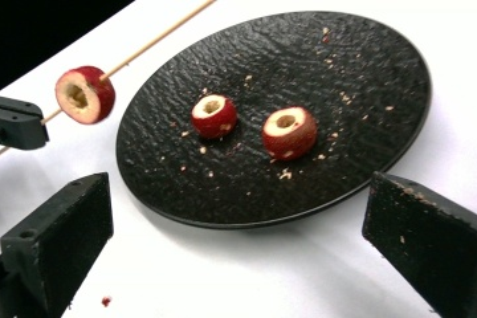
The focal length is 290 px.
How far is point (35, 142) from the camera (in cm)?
17.1
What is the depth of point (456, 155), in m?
0.149
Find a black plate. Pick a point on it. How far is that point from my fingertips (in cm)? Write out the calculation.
Where the fingertips would meet: pixel (234, 175), depth ≈ 11.2 cm
Black plate: pixel (327, 62), depth ≈ 21.0 cm
Ahead = object depth - fingertip depth = 21.0 - 11.2 = 9.8 cm
Right of the fingertips ≈ 7.6 cm
Down from the fingertips ≈ -7.7 cm
Total distance = √(ahead² + right² + down²) = √(9.8² + 7.6² + (-7.7)²) = 14.6 cm
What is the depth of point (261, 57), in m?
0.244
